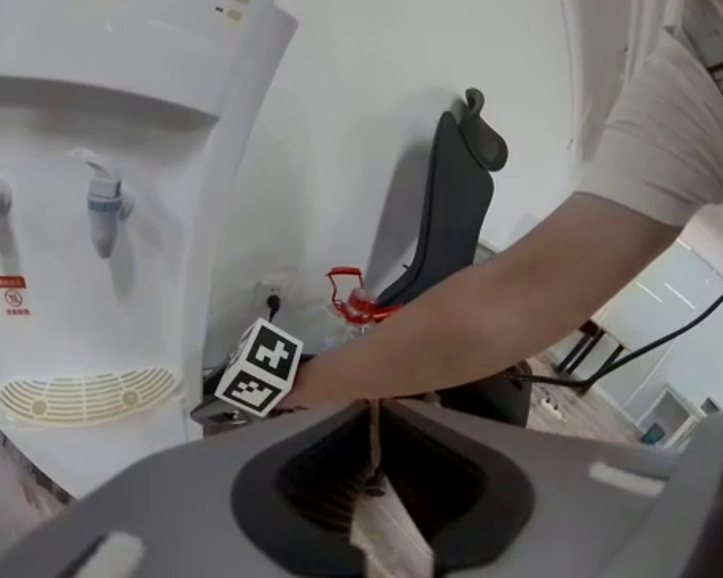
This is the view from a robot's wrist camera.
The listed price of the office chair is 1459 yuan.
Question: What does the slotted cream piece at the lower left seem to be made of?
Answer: It seems to be made of plastic.

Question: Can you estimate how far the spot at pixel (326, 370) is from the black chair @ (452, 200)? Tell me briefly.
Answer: Around 60.0cm.

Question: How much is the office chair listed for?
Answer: 1459 yuan

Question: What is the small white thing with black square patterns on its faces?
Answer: It is a cube with black-and-white printed markers on it.

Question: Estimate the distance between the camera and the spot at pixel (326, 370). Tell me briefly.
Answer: Around 25.6cm.

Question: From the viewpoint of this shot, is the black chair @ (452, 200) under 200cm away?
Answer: Yes.

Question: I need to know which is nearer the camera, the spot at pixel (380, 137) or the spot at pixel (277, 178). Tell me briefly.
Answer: The spot at pixel (277, 178), it seems.

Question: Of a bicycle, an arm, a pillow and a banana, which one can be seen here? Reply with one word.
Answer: Arm

